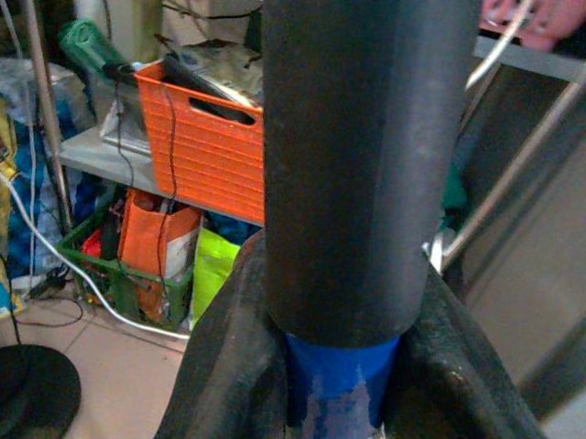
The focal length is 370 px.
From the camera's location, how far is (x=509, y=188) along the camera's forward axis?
63.9 cm

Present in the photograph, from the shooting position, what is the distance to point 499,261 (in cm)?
63.9

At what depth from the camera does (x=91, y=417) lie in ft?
2.64

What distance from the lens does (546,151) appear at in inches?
22.23

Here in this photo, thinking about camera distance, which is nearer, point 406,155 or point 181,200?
point 406,155

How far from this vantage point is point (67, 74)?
802 mm

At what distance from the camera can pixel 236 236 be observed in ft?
2.60

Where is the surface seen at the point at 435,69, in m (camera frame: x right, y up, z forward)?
(0.019, 0.019, 0.049)

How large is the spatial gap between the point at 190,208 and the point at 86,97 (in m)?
0.38

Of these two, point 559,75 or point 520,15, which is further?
point 559,75

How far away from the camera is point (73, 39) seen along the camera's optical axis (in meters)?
0.65

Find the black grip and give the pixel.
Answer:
(344, 165)

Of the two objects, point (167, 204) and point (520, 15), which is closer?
point (520, 15)

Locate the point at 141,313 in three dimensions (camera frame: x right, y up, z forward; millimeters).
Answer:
(-380, -244, 926)

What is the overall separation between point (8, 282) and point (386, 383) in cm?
112.5

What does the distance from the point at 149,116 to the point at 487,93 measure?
2.294ft

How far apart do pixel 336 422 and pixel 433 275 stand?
0.104 feet

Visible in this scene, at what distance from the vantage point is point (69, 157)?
2.449 feet
